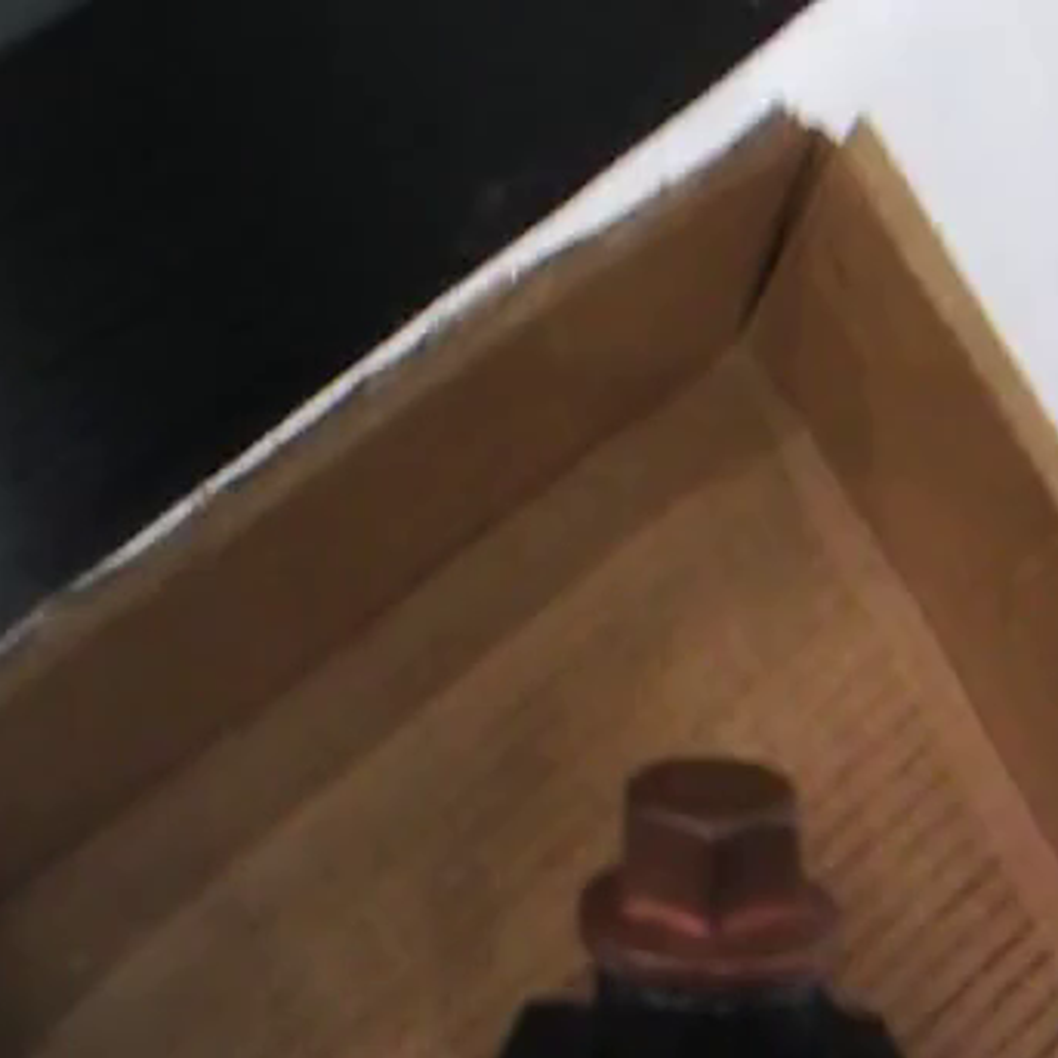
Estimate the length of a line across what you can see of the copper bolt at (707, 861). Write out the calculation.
True span ≈ 1.5 cm
Endpoints: (707, 760), (707, 982)
Span in pixels = 982 − 760 = 222 px
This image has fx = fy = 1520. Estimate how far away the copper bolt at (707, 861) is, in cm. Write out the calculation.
Distance = focal length × true span ÷ span in pixels = 1520 × 1.5 ÷ 222 = 10.3 cm
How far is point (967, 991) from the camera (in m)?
0.211
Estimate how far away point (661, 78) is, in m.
0.238
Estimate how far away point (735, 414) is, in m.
0.227
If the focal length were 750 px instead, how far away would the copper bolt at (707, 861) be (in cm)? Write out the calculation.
Distance = focal length × true span ÷ span in pixels = 750 × 1.5 ÷ 222 = 5.1 cm
